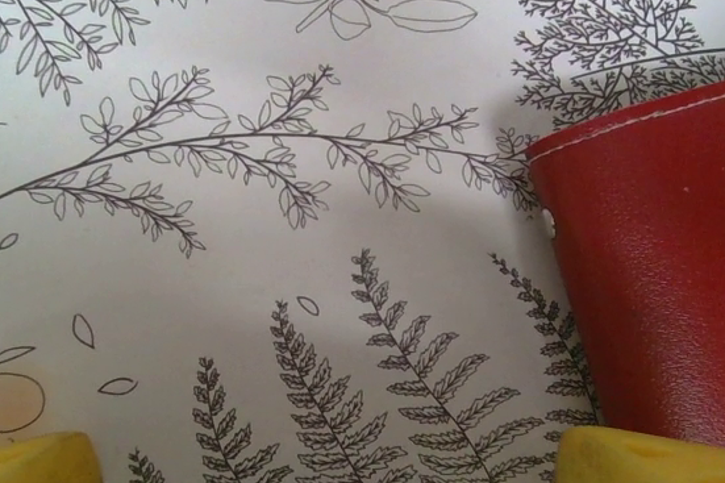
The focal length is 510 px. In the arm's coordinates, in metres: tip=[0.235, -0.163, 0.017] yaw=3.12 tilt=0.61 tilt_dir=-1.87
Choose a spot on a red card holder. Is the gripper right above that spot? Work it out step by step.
Red card holder: at (642, 186)
Spot straight below the gripper: (336, 439)
Error right in the image ≈ 0.058 m
Error up in the image ≈ 0.048 m
Image right, in the arm's axes = (cos(yaw), sin(yaw)) = (cos(3.12), sin(3.12)) = (-1.000, 0.022)
Image up, in the arm's axes = (-sin(yaw), cos(yaw)) = (-0.022, -1.000)
Move = error right × image right + error up × image up = 0.058 × (-1.000, 0.022) + 0.048 × (-0.022, -1.000) = (-0.059, -0.047) m
Target = tip + move = (0.235, -0.163) + (-0.059, -0.047) = (0.176, -0.210) m
Distance to move = √((-0.059)² + (-0.047)²) = 0.075 m
Lined up (within 0.02 m)? 0.075 ≥ 0.02, so no
